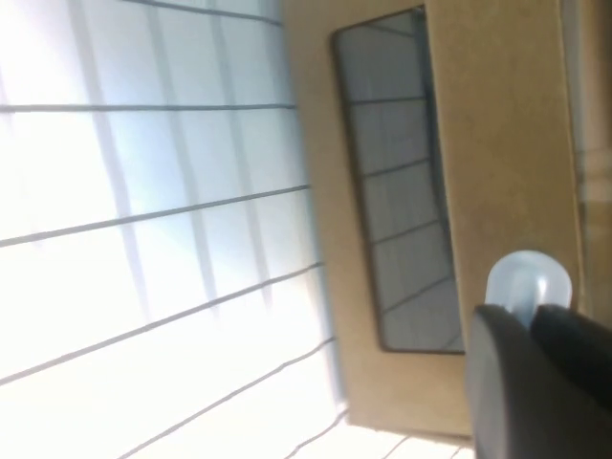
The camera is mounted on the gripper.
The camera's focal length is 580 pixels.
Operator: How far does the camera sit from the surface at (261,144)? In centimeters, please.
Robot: 32.1 centimeters
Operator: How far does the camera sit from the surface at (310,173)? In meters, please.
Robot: 0.352 meters
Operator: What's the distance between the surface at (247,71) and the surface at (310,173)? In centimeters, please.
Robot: 7.2 centimeters
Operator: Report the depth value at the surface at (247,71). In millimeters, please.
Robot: 317 millimeters
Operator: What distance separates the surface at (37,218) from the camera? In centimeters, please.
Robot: 22.1 centimeters
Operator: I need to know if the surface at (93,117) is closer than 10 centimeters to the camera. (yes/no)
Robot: No
